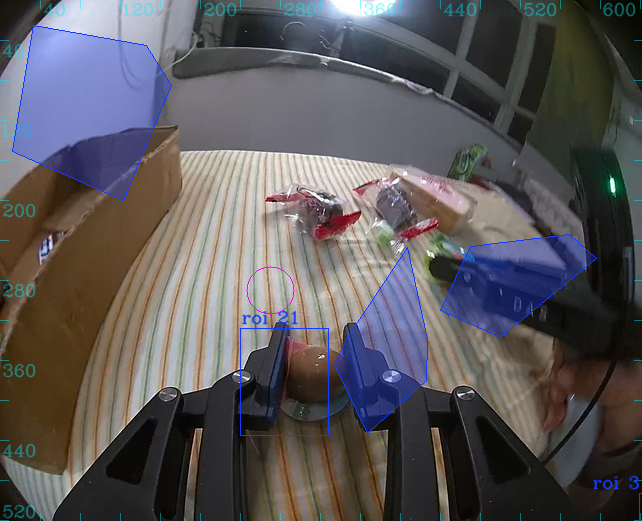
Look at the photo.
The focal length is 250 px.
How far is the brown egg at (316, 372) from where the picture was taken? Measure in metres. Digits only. 0.094
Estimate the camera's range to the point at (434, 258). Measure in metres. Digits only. 0.169
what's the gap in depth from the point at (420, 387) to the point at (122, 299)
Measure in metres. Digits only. 0.043
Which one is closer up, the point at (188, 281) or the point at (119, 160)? point at (188, 281)
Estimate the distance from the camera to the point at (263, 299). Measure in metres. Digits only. 0.138
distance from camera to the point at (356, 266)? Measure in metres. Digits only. 0.177
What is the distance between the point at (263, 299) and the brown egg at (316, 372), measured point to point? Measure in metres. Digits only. 0.058
